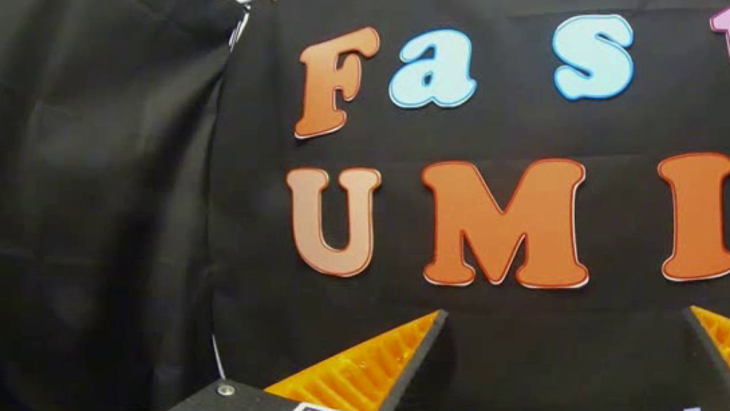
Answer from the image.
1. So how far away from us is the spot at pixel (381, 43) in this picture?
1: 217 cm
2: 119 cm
2
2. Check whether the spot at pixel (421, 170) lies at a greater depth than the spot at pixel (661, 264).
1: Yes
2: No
1
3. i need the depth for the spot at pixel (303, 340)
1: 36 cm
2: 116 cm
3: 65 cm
2
